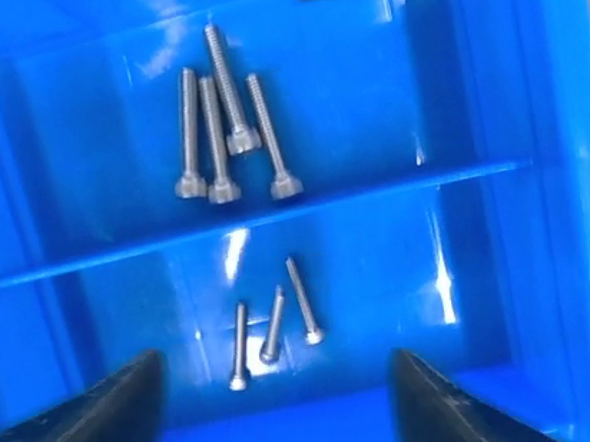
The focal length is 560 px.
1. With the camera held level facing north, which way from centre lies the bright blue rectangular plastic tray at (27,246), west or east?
west
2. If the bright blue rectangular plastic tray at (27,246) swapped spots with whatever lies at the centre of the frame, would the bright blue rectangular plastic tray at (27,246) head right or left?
right
